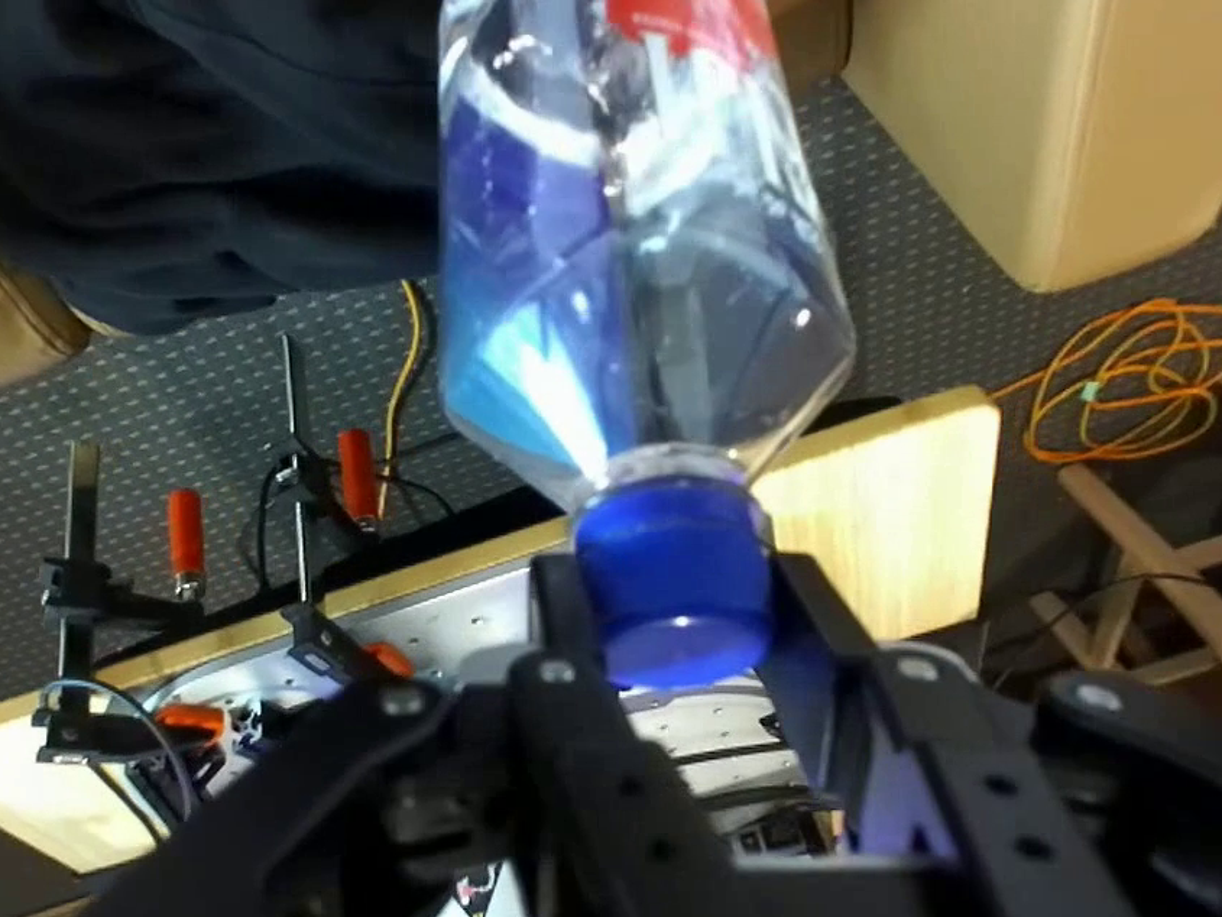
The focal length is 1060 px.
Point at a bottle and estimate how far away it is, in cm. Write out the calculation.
Location: (642, 275)
Edge pixels: (440, 344), (855, 344)
Span in pixels = 855 - 440 = 415 px
Real span: about 7.1 cm
Depth = focal length * real span / span in pixels = 1060 * 7.1 / 415 = 18.1 cm
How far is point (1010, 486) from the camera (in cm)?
187.6
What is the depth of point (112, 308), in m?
0.678
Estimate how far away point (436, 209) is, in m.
0.605
